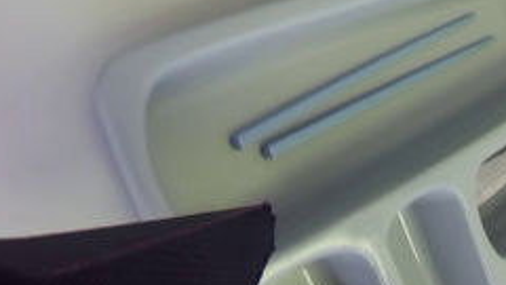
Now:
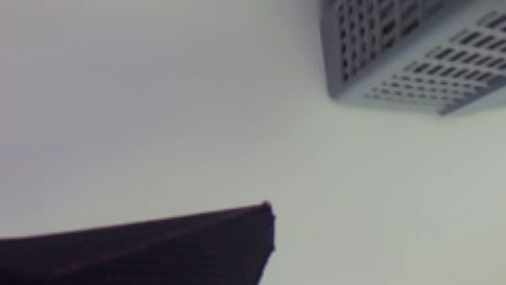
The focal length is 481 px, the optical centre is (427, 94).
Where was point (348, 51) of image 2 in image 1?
out of view
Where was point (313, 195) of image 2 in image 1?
out of view
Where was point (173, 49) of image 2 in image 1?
out of view
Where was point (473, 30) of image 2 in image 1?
out of view
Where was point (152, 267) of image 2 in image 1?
on the gripper
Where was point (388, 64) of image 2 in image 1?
out of view
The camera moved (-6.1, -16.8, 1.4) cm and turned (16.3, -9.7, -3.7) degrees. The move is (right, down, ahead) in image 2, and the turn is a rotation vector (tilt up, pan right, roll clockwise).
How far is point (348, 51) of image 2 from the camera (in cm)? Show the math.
In image 1: out of view, so can't triangulate
Depth by eye ≈ 22.0 cm
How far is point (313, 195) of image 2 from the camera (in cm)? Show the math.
In image 1: out of view, so can't triangulate
Depth by eye ≈ 20.9 cm
